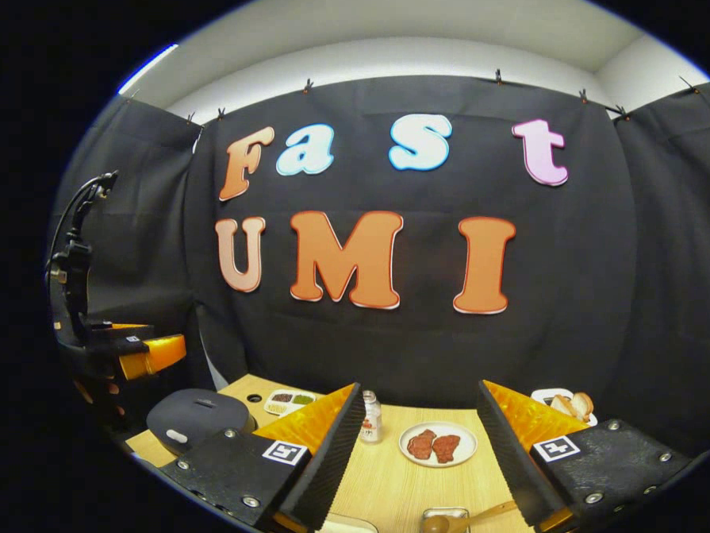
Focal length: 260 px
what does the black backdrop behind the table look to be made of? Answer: It looks like fabric, hung up like a curtain.
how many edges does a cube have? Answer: A cube has 12 edges.
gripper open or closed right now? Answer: The gripper is open, with a wide gap between its jaws.
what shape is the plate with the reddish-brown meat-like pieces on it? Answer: The plate looks round.
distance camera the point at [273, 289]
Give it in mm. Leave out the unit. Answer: 842
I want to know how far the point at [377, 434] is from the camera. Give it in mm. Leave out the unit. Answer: 494
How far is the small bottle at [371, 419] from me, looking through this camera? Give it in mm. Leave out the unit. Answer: 485
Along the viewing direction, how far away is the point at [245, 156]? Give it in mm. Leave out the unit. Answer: 838
